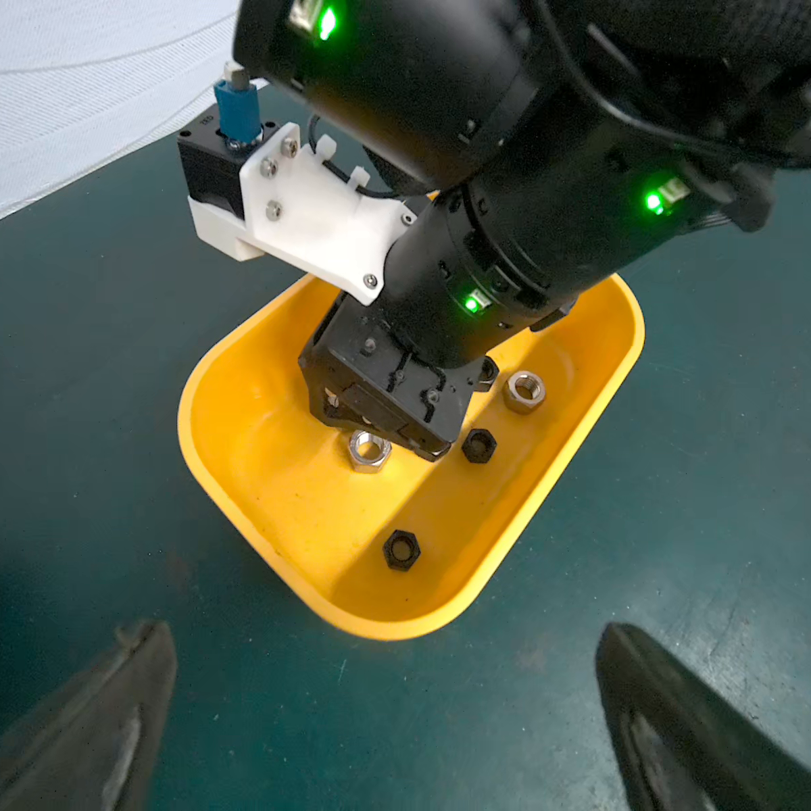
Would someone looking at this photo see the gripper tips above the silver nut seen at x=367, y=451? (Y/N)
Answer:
N
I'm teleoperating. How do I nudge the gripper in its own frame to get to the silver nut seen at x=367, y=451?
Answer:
left: 0.011 m / down: 0.064 m / forward: 0.165 m
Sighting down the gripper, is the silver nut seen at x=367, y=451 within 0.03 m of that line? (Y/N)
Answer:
N
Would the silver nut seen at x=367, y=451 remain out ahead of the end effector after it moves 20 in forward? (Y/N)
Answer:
N
